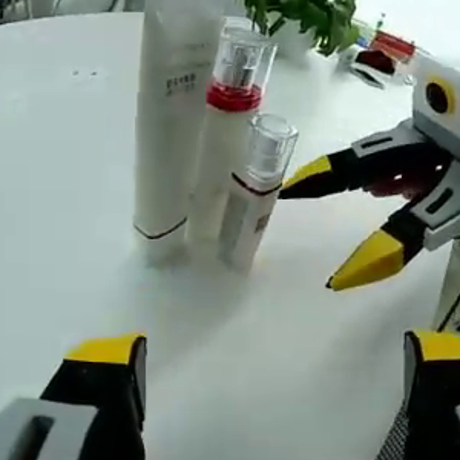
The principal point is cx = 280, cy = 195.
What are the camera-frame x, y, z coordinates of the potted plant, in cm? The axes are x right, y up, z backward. (7.0, 48.5, -78.3)
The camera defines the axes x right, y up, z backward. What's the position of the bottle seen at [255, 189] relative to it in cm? (-1.4, 0.0, -20.5)
